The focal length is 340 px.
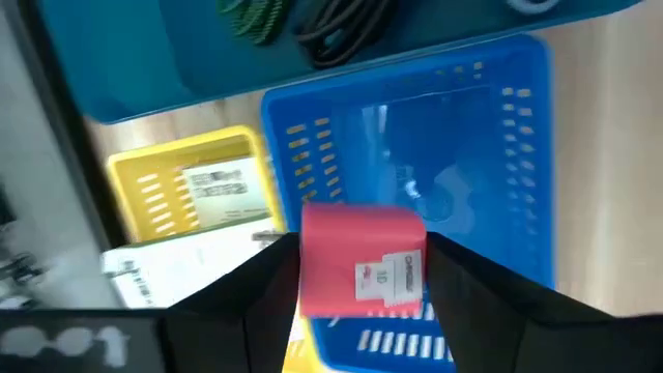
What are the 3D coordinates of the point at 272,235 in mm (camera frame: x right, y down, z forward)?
(-35, 27, 196)

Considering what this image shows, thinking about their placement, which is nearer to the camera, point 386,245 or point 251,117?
point 386,245

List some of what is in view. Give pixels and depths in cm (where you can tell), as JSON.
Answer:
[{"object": "white labelled flat box", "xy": [219, 192], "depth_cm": 22.9}, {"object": "green cord", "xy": [254, 16]}]

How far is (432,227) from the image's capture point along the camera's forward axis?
0.649 ft

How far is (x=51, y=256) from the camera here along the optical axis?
0.367 metres

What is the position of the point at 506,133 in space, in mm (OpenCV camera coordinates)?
(82, -27, 158)

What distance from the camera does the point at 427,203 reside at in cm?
19.5

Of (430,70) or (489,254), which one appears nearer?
(430,70)

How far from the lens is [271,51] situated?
0.200m

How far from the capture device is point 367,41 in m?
0.147

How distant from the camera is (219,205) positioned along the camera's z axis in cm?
23.3

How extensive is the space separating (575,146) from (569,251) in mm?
56

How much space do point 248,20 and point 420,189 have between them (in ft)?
0.446

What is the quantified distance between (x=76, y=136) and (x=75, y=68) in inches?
5.18

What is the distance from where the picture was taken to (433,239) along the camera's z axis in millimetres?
99

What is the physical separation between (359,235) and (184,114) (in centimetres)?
19.7

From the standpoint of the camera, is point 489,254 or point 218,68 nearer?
point 489,254

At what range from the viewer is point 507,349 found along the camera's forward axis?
0.063m
